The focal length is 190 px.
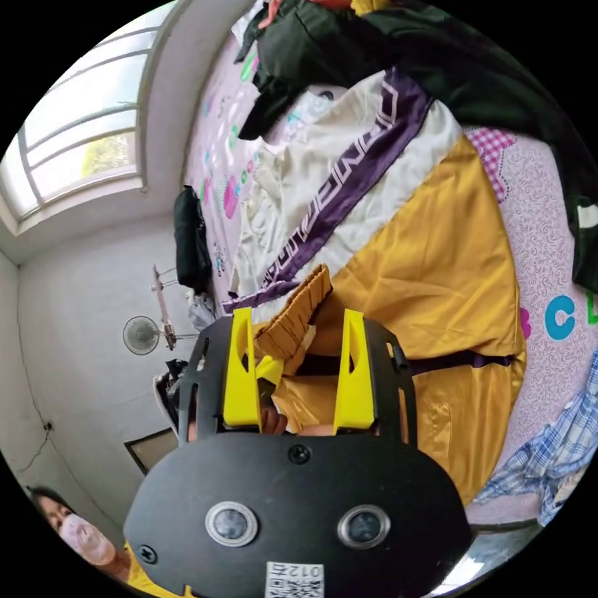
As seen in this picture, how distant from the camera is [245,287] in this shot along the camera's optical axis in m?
0.488

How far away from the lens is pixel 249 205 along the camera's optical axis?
15.61 inches

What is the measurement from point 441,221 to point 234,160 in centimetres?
56.1

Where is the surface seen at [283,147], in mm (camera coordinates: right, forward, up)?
(-23, 246, 245)

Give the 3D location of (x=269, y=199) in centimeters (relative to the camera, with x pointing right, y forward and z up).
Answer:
(-5.7, 33.1, 19.2)

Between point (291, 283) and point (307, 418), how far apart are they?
12.96 inches

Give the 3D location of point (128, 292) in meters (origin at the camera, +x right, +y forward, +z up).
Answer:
(-1.742, 1.432, 0.086)

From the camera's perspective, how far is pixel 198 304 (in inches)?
42.66

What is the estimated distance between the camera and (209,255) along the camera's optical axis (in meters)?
0.882

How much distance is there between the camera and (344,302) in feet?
0.752

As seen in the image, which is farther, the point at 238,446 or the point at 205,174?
the point at 205,174

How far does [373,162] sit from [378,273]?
117 mm

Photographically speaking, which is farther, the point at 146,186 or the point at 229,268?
the point at 146,186

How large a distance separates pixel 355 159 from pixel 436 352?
211 millimetres

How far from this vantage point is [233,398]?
0.062 metres

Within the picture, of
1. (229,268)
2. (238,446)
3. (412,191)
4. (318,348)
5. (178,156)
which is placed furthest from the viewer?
(178,156)

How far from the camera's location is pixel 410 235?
0.502 ft

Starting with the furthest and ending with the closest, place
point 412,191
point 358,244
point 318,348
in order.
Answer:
point 318,348, point 358,244, point 412,191

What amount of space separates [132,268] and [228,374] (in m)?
2.270

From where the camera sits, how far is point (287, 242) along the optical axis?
0.998 ft

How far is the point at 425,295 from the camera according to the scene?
15.2cm

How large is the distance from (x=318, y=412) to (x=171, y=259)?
85.37 inches

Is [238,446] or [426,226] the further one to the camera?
[426,226]
